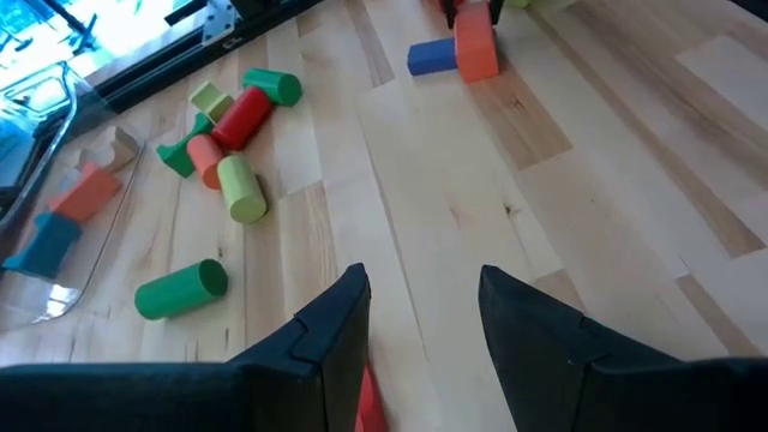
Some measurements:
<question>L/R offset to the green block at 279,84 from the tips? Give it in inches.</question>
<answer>Left 4.6 in</answer>
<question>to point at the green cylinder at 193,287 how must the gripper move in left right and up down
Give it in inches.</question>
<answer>Left 5.9 in, down 3.4 in</answer>
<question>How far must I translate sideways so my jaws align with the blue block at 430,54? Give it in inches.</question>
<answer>Right 1.0 in</answer>
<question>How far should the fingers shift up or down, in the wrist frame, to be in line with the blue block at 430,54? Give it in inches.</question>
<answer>Up 3.0 in</answer>
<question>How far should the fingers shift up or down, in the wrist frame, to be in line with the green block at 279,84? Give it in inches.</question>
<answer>Up 2.0 in</answer>
